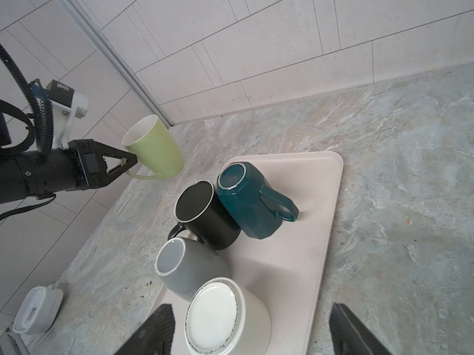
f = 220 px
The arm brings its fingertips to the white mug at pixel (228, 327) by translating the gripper 27 mm to the left, 140 mm down and 84 mm forward.
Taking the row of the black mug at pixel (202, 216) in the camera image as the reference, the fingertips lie below it.
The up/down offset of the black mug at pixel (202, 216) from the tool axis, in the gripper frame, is 97 mm down.
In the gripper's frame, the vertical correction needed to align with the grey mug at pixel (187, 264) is 128 mm down.
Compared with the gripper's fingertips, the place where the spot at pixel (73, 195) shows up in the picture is higher.
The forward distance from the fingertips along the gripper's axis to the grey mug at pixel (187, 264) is 158 mm.
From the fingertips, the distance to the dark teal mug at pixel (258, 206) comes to 234 mm.
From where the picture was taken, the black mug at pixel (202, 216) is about 337 mm away.
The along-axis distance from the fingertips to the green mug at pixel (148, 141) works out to 337 mm.
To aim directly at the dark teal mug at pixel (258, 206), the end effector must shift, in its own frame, down.
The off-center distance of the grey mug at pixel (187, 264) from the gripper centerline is 89 mm to the left.
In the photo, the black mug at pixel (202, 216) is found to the left of the gripper.
